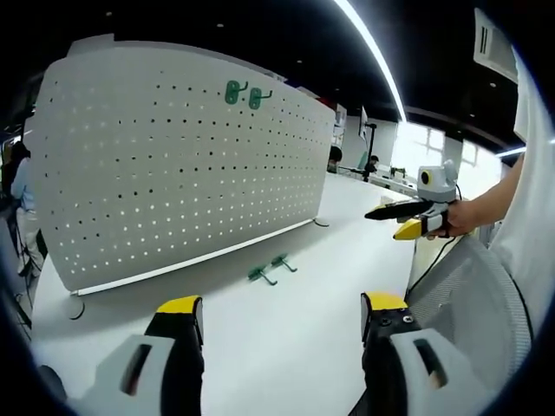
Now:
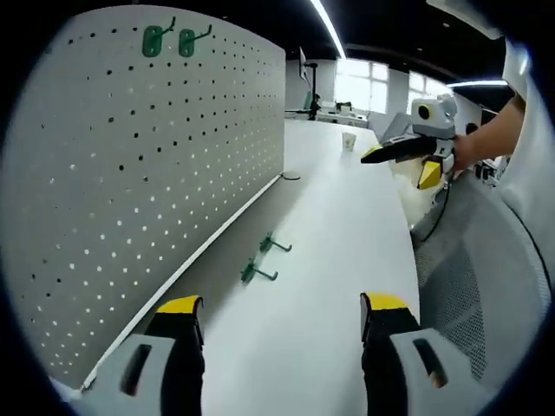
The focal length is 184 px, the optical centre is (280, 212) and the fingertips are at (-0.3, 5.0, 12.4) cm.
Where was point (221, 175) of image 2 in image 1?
[252, 203]
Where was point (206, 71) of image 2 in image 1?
[266, 122]
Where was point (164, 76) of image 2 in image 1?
[235, 119]
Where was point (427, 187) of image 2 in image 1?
[403, 239]
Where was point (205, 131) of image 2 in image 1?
[255, 166]
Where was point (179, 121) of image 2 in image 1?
[234, 153]
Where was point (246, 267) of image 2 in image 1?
[254, 269]
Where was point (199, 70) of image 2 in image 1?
[261, 121]
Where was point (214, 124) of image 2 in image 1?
[263, 163]
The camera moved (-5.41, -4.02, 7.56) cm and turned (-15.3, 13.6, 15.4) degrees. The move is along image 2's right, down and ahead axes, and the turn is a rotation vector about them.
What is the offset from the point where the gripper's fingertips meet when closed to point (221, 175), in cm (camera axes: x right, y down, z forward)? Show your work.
Same point in image 1: (252, 203)
Lens distortion: too large to triangulate
Depth by eye ≈ 29.1 cm
Right of the camera ≈ -9.8 cm
Down from the camera ≈ -6.1 cm
From the fingertips = (right, down, depth) - fingertips = (-9.8, -6.1, 29.1) - (-0.3, 5.0, 12.4) = (-9.5, -11.1, 16.7) cm
Between the fingers? no
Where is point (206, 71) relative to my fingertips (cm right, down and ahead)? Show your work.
Same point in image 1: (266, 122)
Lens distortion: too large to triangulate
Depth by eye ≈ 18.2 cm
Right of the camera ≈ -10.1 cm
Down from the camera ≈ -19.3 cm
From the fingertips = (right, down, depth) - fingertips = (-10.1, -19.3, 18.2) - (-0.3, 5.0, 12.4) = (-9.8, -24.3, 5.8) cm
Between the fingers? no
